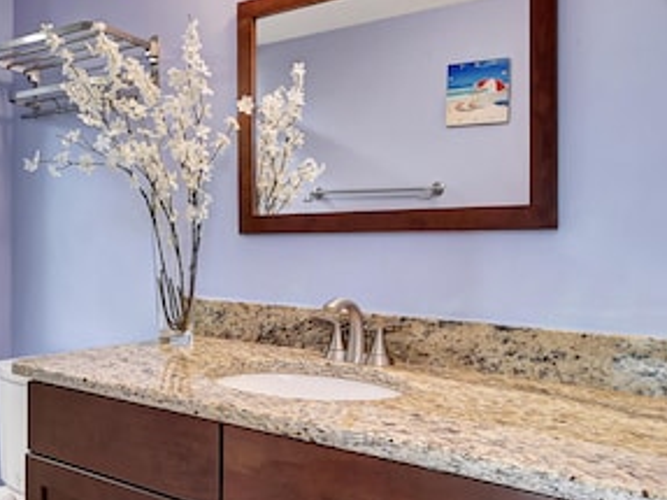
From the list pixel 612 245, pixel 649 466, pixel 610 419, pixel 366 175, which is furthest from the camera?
pixel 366 175

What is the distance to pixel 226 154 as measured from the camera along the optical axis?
182 cm

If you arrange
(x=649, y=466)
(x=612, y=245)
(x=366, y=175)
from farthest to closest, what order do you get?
(x=366, y=175) → (x=612, y=245) → (x=649, y=466)

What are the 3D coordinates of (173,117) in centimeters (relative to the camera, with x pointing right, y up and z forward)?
(-45, 37, 173)

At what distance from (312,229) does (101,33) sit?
0.73m

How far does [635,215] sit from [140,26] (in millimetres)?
1506

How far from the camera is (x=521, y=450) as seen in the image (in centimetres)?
90

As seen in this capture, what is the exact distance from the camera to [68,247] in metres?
2.18

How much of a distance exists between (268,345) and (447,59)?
2.79ft

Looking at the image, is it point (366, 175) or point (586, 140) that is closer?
point (586, 140)

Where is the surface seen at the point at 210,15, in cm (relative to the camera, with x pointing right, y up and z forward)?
(-37, 69, 182)

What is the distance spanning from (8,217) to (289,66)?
52.6 inches

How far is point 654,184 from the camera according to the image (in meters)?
1.26

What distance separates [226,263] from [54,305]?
2.65 ft

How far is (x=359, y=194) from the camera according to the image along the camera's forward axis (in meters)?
1.60

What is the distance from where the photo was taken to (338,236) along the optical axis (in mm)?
1637

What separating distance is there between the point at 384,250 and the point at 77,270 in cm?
116

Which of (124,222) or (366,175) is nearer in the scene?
(366,175)

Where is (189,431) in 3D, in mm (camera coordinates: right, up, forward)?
(-255, -310, 1136)

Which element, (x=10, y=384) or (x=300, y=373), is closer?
(x=300, y=373)

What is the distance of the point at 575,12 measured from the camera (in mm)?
1318

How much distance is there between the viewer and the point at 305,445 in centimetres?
101

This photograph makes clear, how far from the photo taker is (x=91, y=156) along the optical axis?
2.07m
